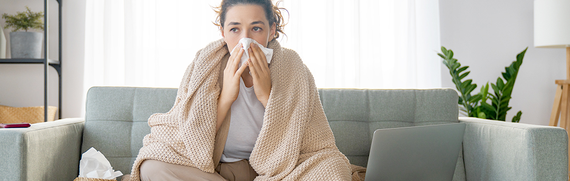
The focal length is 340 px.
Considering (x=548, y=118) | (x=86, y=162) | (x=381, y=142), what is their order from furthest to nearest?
(x=548, y=118) → (x=86, y=162) → (x=381, y=142)

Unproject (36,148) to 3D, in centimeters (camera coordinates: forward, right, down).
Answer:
(107, -78, 18)

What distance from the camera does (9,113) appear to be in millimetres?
2102

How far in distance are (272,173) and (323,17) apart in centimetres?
152

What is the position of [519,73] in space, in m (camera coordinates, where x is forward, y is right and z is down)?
(2.60, 1.80, -0.13)

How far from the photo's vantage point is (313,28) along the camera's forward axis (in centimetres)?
236

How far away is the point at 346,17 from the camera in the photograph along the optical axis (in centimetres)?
238

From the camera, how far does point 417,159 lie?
1.04 meters

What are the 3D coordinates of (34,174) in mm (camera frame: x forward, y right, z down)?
(1055, -781, 262)

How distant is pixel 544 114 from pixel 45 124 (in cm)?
321

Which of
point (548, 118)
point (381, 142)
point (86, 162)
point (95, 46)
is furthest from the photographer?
point (548, 118)

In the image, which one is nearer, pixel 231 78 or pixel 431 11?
pixel 231 78

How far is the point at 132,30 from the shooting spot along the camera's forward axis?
2.25 meters

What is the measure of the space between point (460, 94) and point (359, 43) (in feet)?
2.95

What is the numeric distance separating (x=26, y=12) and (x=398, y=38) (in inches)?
96.5

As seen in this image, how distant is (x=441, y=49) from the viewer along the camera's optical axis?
229 cm

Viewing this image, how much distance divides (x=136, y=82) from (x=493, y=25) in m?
2.62

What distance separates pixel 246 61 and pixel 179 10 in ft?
4.57

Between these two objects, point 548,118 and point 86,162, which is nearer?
point 86,162

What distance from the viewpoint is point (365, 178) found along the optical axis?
3.35 ft

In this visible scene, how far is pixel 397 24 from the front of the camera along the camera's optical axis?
7.93ft

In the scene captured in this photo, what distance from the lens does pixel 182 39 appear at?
229 centimetres
